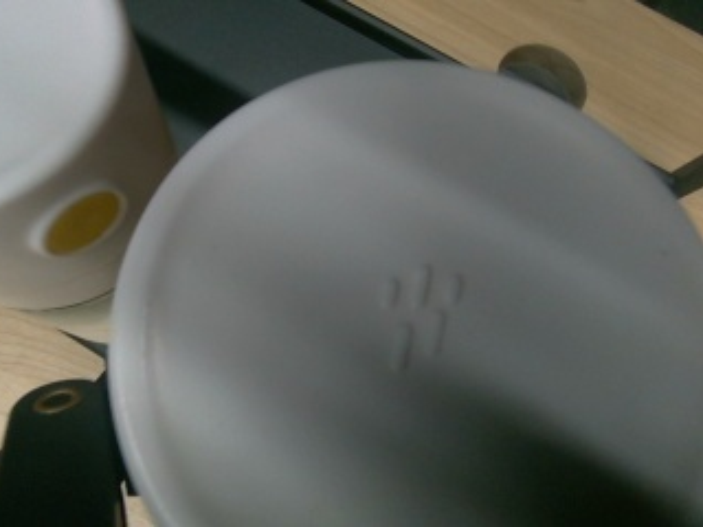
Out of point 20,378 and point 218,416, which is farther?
point 20,378

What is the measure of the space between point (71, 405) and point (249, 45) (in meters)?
0.299

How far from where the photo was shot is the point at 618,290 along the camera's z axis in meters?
0.070

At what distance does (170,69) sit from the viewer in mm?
302

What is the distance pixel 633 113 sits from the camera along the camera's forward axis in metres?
0.358

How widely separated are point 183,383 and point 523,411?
1.79 inches

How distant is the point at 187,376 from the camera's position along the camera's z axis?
6.4 cm

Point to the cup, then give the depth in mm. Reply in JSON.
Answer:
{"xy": [433, 319], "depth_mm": 68}

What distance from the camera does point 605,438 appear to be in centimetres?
6.3

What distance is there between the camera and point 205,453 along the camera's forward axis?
0.198 feet

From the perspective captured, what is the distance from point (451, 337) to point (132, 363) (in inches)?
1.75

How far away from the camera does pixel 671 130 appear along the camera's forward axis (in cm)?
35.8

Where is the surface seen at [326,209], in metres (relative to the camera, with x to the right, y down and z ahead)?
(-0.004, -0.008, 0.073)

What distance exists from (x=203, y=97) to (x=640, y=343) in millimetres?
293

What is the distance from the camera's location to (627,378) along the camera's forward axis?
6.6 cm

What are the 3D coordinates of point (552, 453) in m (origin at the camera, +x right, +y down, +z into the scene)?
(0.026, 0.024, 0.062)

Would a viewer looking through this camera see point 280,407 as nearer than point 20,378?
Yes
